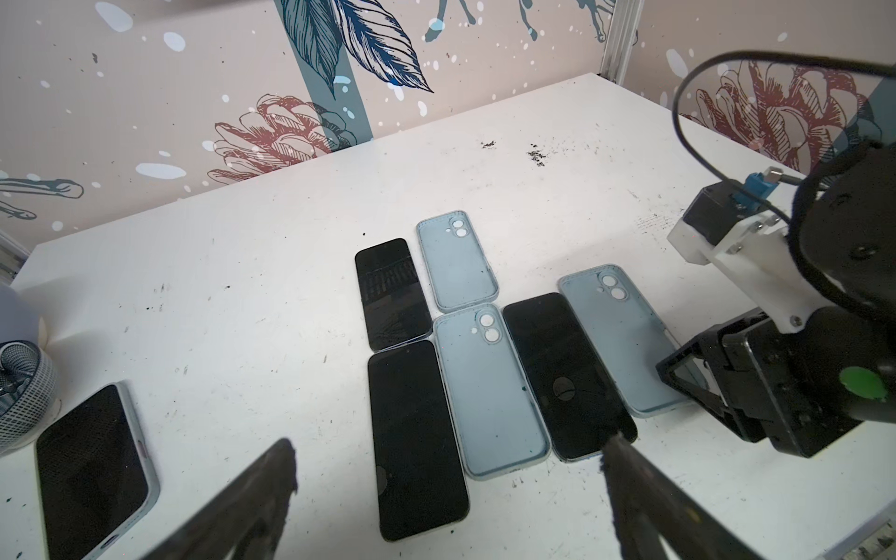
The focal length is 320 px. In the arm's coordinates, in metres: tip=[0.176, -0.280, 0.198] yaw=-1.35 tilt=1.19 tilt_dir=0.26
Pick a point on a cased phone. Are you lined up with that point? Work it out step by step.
Cased phone: pixel (92, 465)
Going straight down, the gripper lands at: (463, 525)
Error right in the picture ≈ -0.334 m
Error up in the picture ≈ 0.045 m
Picture right, in the arm's axes = (cos(yaw), sin(yaw)) = (cos(-1.35), sin(-1.35)) = (0.219, -0.976)
Picture up, in the arm's axes = (-sin(yaw), cos(yaw)) = (0.976, 0.219)
Move = error right × picture right + error up × picture up = -0.334 × (0.219, -0.976) + 0.045 × (0.976, 0.219) = (-0.029, 0.336) m
Target = tip + move = (0.176, -0.280) + (-0.029, 0.336) = (0.147, 0.056) m
Distance to move = √((-0.029)² + 0.336²) = 0.337 m
Lined up (within 0.02 m)? 0.337 ≥ 0.02, so no
